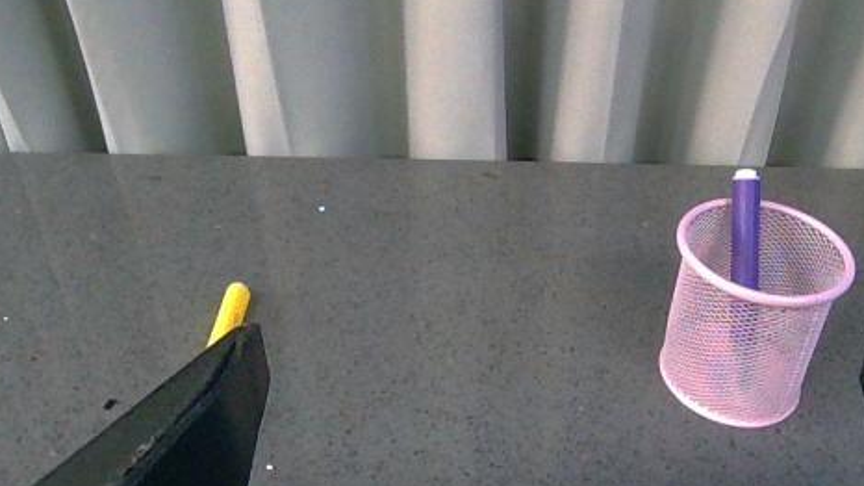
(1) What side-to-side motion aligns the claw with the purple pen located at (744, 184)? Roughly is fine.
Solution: It's 0.13 m to the right.
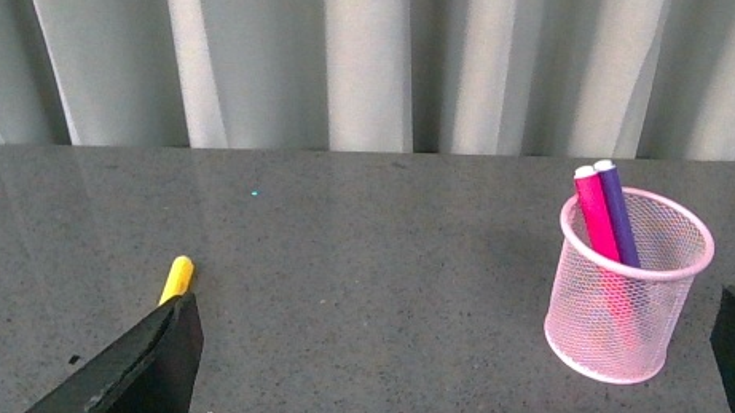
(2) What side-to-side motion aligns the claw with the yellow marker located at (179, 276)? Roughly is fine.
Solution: It's 0.16 m to the left.
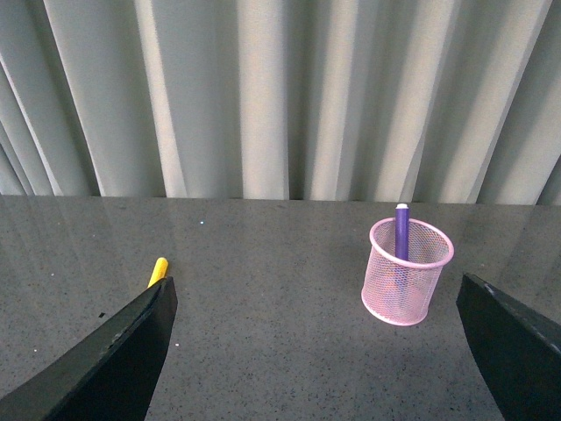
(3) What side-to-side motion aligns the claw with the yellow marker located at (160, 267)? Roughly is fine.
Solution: It's 0.17 m to the left.
